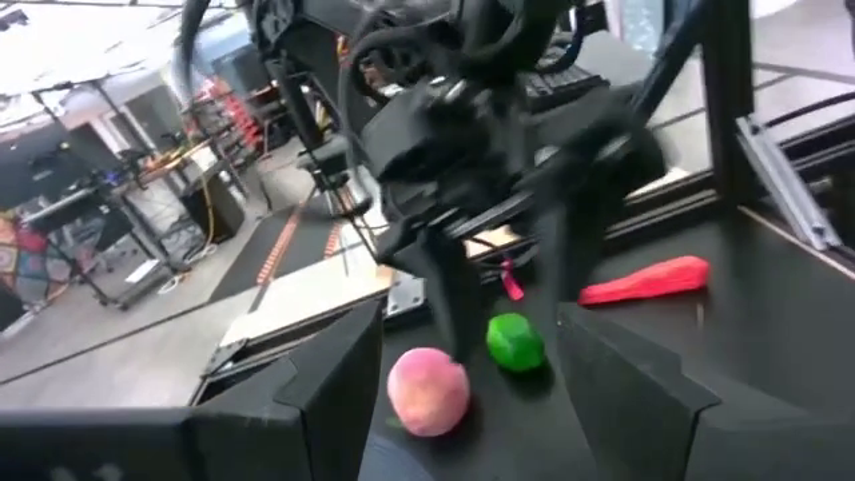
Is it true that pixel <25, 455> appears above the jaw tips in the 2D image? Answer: no
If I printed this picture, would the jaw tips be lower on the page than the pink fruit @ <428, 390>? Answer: no
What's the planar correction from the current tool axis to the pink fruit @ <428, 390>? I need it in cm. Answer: left 1.4 and down 18.9
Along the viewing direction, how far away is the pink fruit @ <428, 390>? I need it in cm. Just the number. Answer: 37.1
